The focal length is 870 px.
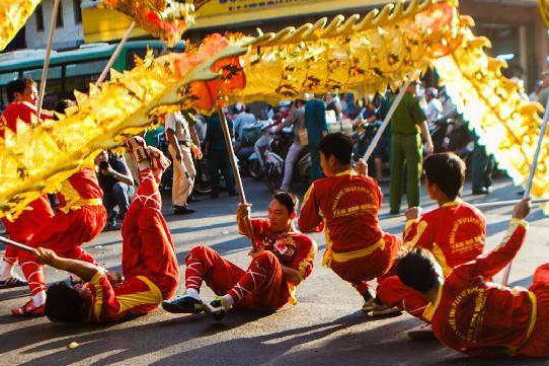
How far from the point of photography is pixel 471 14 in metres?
23.3

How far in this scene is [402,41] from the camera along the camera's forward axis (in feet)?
17.0

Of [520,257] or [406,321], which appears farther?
[520,257]

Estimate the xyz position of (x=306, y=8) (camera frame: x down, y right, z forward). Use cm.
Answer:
(-474, 87, 2372)

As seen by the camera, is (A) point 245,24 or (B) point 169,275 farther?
(A) point 245,24

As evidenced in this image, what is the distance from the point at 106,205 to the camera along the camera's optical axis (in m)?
11.7

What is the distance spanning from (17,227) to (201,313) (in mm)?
1737

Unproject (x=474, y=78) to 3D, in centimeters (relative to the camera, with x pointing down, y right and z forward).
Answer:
(-66, 126, 544)

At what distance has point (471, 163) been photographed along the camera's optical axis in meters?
13.8

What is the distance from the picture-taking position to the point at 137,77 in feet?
14.8

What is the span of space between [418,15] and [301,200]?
8547mm

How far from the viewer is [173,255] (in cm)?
641

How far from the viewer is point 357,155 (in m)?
15.4

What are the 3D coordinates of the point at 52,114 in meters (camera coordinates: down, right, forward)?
(-0.40, -1.28, 5.07)

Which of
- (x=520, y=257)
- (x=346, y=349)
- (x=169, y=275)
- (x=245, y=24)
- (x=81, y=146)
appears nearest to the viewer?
(x=81, y=146)

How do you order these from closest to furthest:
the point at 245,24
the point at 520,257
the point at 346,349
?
the point at 346,349, the point at 520,257, the point at 245,24

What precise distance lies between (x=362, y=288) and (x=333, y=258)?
33cm

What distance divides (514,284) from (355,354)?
2.21m

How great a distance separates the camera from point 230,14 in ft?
80.9

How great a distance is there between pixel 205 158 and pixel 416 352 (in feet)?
34.3

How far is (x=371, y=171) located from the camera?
1604 centimetres

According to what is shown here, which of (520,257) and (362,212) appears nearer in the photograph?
(362,212)

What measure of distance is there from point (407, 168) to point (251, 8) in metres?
15.1
